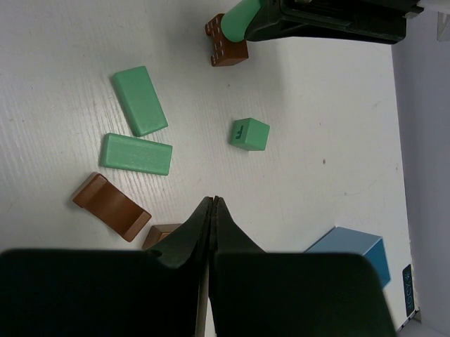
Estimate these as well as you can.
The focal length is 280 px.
In the wrist camera image, which vertical direction is the brown block at (97,196) from the green cube at (250,133)? Pick down or up.
[A] down
[B] up
[A]
Compared with the green cube at (250,133), is the brown block at (97,196) on the right or the left in the picture?
[A] left
[B] right
[A]
Is the brown block at (97,196) too wide to fit between gripper fingers opened all the way to 6cm?
[A] Yes
[B] No
[B]
Moving the brown block at (97,196) so it sits at the small blue box at (341,240): farther from the camera, or closer to the camera?
[A] farther
[B] closer
[A]
Which side of the image would the green cube at (250,133) move toward on its way to the small blue box at (341,240), the left or the right?
[A] right
[B] left
[A]
Assuming the green rectangular block at (133,86) stays put, should the small blue box at (341,240) be carried down or up in the picture to reach it?
[A] down
[B] up
[B]
